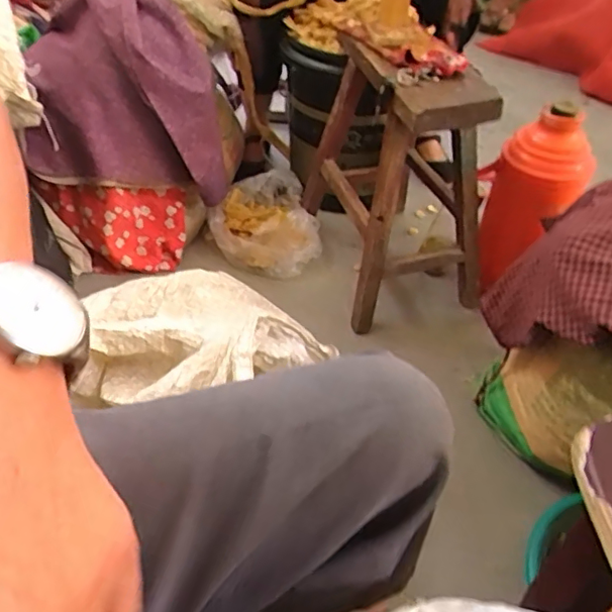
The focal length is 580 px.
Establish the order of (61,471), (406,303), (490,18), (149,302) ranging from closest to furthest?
(61,471), (149,302), (406,303), (490,18)

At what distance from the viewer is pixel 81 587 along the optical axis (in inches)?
7.15

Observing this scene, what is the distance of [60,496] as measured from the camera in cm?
18.8

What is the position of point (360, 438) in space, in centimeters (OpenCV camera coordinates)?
(3.5, 8.6, 37.4)

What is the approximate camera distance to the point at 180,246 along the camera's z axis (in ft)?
3.96

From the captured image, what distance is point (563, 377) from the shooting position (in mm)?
759

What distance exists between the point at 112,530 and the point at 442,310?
3.471ft

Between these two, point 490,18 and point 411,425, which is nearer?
point 411,425

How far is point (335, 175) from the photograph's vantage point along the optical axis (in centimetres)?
113.4

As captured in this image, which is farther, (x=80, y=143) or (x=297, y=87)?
(x=297, y=87)

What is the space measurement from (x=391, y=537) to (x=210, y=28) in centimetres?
107.8

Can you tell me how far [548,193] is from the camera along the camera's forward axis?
1.01 metres

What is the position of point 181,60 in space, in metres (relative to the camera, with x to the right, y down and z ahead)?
(-0.226, -0.445, 1.047)

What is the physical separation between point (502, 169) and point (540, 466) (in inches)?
20.61

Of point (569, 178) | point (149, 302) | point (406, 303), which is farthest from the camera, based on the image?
point (406, 303)

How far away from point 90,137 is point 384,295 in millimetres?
658

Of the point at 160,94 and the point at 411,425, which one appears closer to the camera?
the point at 411,425

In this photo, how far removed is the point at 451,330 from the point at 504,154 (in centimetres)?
35.2

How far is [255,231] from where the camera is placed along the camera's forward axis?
120.8cm

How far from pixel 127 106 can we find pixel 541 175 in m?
0.74

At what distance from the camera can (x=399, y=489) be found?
15.20 inches

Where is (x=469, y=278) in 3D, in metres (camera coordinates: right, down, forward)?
(0.309, -0.053, 1.094)

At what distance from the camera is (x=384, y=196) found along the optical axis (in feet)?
3.11
